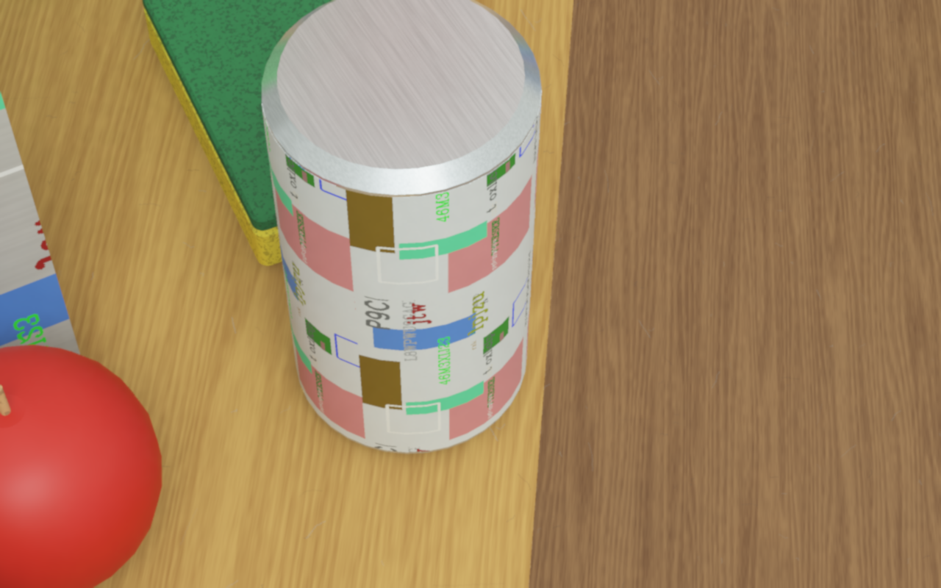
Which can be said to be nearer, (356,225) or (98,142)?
(356,225)

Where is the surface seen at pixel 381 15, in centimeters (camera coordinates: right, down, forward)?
(-2.1, -6.7, 43.5)

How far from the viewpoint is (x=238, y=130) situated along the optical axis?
54.2 centimetres

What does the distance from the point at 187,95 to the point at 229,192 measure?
0.036 m

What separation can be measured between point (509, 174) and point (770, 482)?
1.106 metres

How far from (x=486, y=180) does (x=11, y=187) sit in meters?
0.124

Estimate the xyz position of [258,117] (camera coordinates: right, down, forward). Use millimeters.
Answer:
(-64, -53, 545)

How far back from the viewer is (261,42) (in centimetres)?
56.3

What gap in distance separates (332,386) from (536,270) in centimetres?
8.7

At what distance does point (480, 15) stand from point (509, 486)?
0.136 m

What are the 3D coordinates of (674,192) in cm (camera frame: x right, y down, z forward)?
(18.7, -9.4, 166.3)

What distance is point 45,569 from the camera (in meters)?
0.441

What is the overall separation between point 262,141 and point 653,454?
39.37 inches

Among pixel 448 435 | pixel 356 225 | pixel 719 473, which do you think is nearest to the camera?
pixel 356 225

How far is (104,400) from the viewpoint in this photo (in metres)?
0.451

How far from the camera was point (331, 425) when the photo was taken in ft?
1.653

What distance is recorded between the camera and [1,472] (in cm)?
43.3

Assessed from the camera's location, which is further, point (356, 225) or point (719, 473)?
point (719, 473)

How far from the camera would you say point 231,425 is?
510 millimetres

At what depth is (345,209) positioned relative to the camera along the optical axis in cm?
41.6

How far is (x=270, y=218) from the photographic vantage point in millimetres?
524

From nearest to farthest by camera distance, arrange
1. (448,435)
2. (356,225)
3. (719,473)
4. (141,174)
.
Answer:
(356,225), (448,435), (141,174), (719,473)
